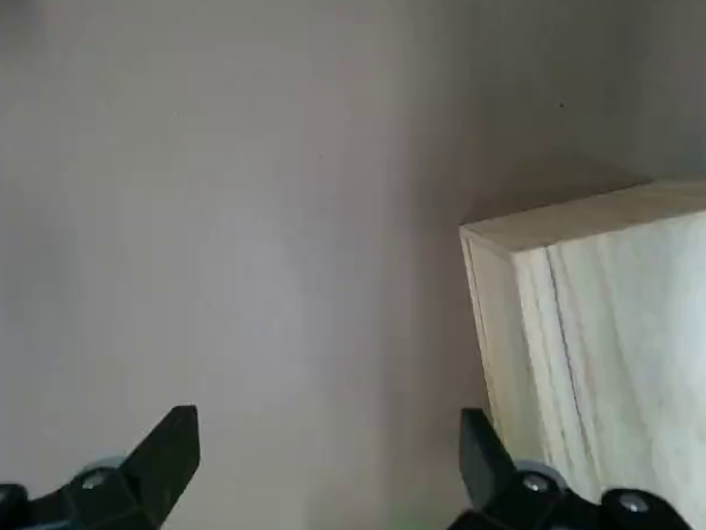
Pixel x=382, y=213 is at a depth of 561 mm.
Straight-line distance, pixel x=18, y=83 to pixel x=302, y=281: 420 mm.
Comparing pixel x=662, y=427 and pixel x=297, y=73, the more distant object is pixel x=297, y=73.
Pixel x=18, y=83 lies at roughly 543 mm from the camera.
Along the camera's viewing axis, pixel x=8, y=346 is 604 mm out.
